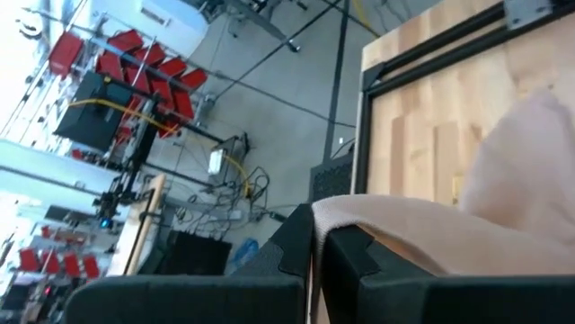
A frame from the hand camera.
Comparing pixel [138, 17] and the napkin located at [337, 216], the more distant object is pixel [138, 17].
The estimated distance from the napkin located at [337, 216] to pixel [269, 146] is 2.70 m.
In terms of distance to the camera, between pixel [111, 291] and pixel [39, 26] the larger belongs to pixel [39, 26].
In this photo, of pixel [143, 137] and pixel [418, 193], the one closer to the camera is pixel [418, 193].
Pixel [170, 281] lies at roughly 0.03 m from the camera.
The camera is separated from pixel [269, 146] by 2.77 m.
